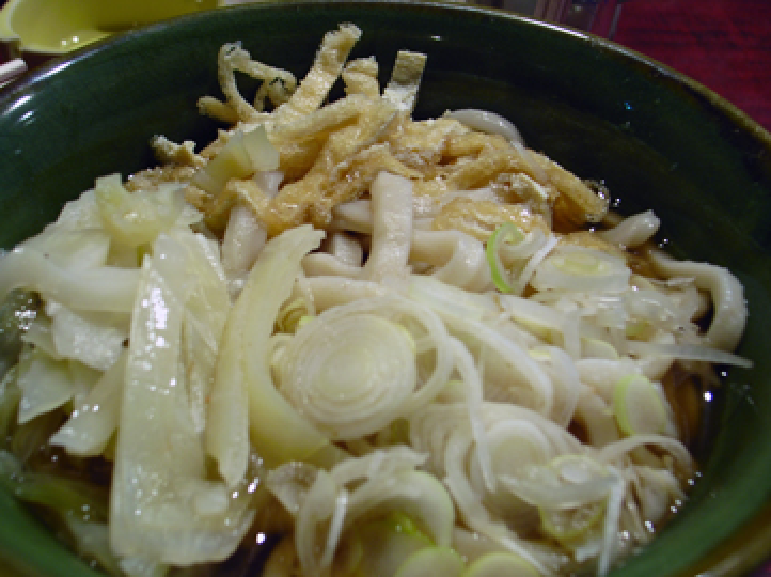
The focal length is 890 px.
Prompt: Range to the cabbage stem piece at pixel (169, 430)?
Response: 6.6 inches.

